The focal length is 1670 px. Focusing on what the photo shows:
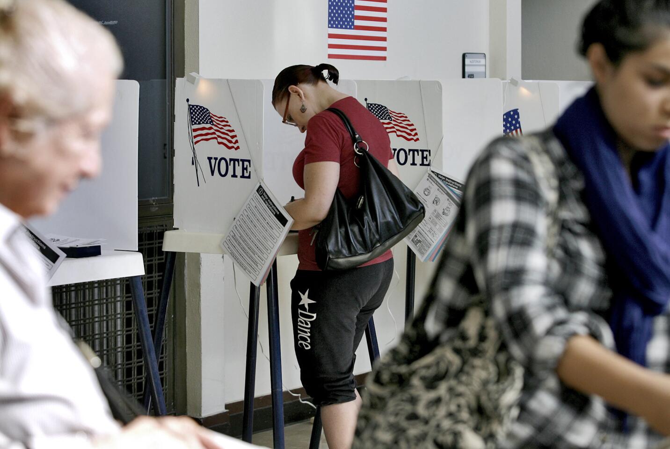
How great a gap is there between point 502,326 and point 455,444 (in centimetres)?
17

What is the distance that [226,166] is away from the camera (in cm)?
597

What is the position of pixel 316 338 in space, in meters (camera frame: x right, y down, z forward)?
(-0.06, 0.36, 5.25)

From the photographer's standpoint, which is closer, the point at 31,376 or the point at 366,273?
the point at 31,376

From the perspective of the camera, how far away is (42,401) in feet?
5.65

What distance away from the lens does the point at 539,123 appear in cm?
722

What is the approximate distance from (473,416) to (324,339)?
3033 millimetres

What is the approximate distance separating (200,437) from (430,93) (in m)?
4.58

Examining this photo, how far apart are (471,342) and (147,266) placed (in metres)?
5.03

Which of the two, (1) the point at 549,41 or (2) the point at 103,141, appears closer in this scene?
(2) the point at 103,141

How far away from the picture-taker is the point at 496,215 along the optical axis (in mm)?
2207

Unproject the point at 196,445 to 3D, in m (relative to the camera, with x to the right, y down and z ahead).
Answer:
(-0.17, 0.27, 2.04)

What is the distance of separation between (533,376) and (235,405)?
18.2ft

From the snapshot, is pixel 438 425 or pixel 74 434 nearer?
pixel 74 434

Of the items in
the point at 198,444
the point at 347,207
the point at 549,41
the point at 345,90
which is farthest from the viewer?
the point at 549,41

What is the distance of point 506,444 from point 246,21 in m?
5.37

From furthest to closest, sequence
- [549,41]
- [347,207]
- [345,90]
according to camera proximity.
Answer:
[549,41] → [345,90] → [347,207]

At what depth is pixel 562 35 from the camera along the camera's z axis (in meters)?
12.0

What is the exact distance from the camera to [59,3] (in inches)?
70.8

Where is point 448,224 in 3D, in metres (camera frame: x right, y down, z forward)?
(0.46, 0.00, 6.69)

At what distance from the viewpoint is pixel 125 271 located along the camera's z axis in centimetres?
520

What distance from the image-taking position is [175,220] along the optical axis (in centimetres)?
617

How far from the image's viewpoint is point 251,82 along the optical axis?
5793 millimetres
